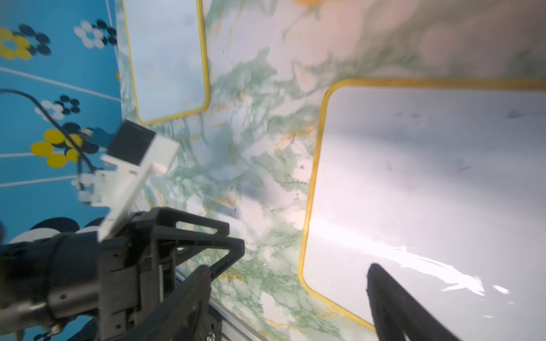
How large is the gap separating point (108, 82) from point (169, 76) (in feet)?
0.792

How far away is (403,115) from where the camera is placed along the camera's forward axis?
0.505 ft

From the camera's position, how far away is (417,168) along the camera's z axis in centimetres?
15.3

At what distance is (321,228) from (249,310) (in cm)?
16.8

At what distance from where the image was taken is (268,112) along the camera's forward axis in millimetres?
218

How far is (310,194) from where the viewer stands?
0.659 ft

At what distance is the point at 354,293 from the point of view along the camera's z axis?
0.188m

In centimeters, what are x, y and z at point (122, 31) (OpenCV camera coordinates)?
(-33.0, -26.6, 39.8)

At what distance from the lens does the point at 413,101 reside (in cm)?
15.0

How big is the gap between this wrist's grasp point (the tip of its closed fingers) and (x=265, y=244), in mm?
150

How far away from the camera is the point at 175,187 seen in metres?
0.333

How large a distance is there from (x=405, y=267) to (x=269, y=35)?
0.250 metres

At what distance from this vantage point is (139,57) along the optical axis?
36.6cm

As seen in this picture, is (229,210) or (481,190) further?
(229,210)

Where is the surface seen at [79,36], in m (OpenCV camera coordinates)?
(-0.409, -0.248, 0.387)

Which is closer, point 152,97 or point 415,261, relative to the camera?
point 415,261

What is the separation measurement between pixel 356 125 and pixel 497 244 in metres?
0.126

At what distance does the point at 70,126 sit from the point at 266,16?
0.480 metres

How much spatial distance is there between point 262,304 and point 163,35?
0.413 metres

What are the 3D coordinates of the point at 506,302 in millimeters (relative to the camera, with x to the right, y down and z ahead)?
(160, 89, 134)

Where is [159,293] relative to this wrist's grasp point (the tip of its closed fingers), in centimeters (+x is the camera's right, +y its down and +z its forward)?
(-8.8, 3.4, 4.2)

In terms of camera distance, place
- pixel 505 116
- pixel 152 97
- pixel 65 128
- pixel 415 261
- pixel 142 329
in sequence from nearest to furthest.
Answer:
pixel 142 329, pixel 505 116, pixel 415 261, pixel 152 97, pixel 65 128

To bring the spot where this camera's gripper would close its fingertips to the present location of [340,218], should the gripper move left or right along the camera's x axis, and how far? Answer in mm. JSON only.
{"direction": "right", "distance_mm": 58}

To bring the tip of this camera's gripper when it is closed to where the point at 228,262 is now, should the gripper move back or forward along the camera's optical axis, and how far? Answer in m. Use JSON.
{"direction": "forward", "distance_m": 0.088}

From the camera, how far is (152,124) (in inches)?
14.09

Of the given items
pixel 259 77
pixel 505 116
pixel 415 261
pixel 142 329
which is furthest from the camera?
pixel 259 77
